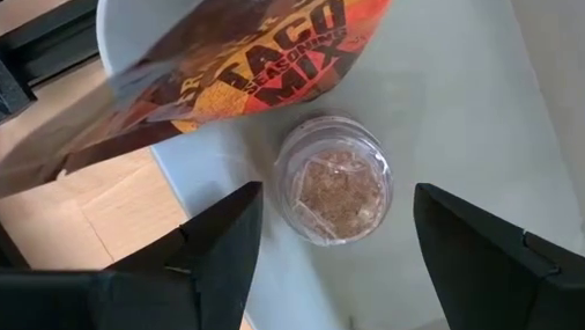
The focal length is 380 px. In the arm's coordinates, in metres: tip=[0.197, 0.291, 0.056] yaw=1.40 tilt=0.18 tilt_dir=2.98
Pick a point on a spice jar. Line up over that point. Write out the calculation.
Spice jar: pixel (331, 169)
Spot straight below the gripper: (336, 192)
Offset right in the picture: about -0.001 m
Offset up in the picture: about 0.008 m
Picture right, in the arm's axes = (cos(yaw), sin(yaw)) = (cos(1.40), sin(1.40)) = (0.170, 0.985)
Picture up, in the arm's axes = (-sin(yaw), cos(yaw)) = (-0.985, 0.170)
Move = offset right * picture right + offset up * picture up = -0.001 * (0.170, 0.985) + 0.008 * (-0.985, 0.170) = (-0.008, 0.000) m
Target = tip + move = (0.197, 0.291) + (-0.008, 0.000) = (0.189, 0.291) m
Length of the move = sqrt((-0.008)^2 + 0.000^2) = 0.008 m
Already lined up (within 0.02 m)? 0.008 < 0.02, so yes
